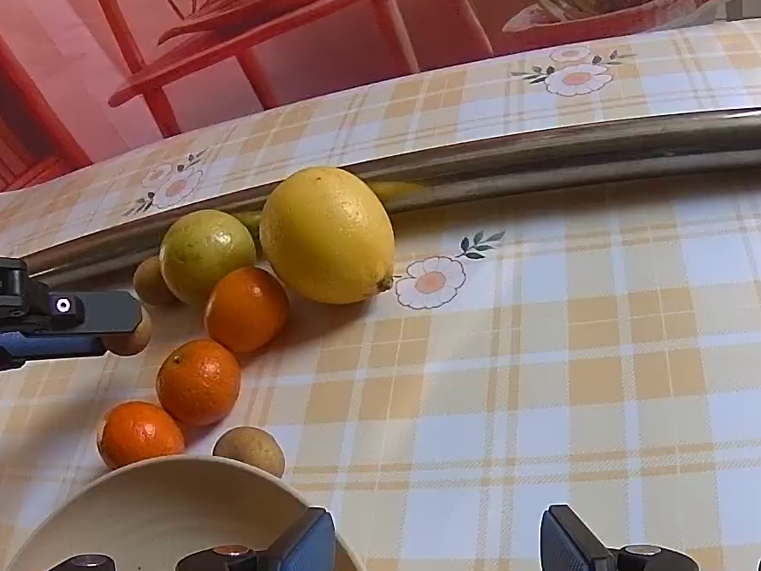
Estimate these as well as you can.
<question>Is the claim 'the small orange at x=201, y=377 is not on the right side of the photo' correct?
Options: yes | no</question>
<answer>yes</answer>
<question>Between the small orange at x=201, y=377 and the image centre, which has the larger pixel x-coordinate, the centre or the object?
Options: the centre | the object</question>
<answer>the centre</answer>
